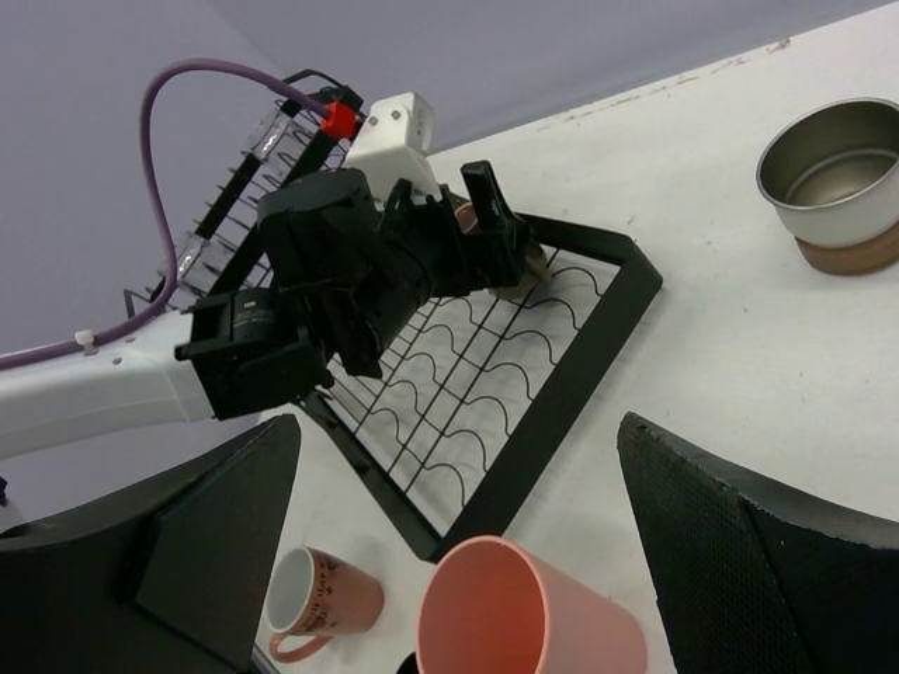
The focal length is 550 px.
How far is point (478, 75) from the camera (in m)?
0.73
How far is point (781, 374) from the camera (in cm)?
35.7
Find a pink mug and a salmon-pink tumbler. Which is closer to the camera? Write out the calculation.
Pink mug: pixel (319, 597), depth ≈ 44.4 cm
Salmon-pink tumbler: pixel (500, 611), depth ≈ 33.0 cm
Depths: 33.0 < 44.4
Closer: salmon-pink tumbler
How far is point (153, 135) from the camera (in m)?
0.77
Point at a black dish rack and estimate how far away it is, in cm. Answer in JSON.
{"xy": [451, 441], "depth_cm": 50.5}
